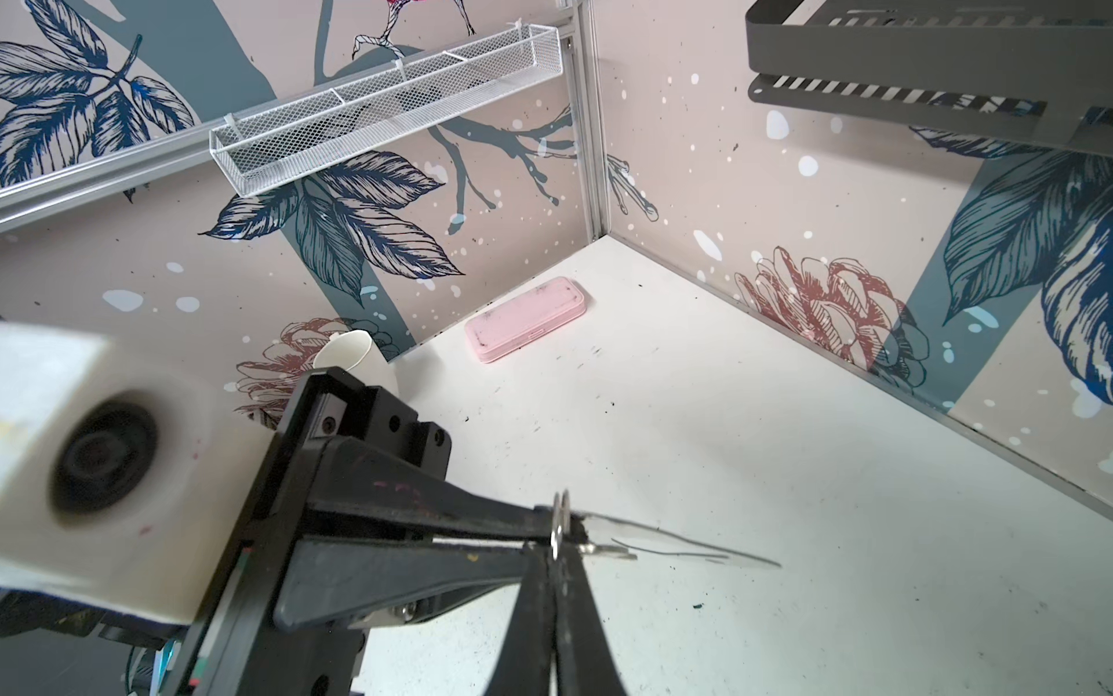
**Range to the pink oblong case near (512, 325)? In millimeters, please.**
About 653 mm.

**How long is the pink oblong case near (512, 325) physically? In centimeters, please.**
around 20 cm

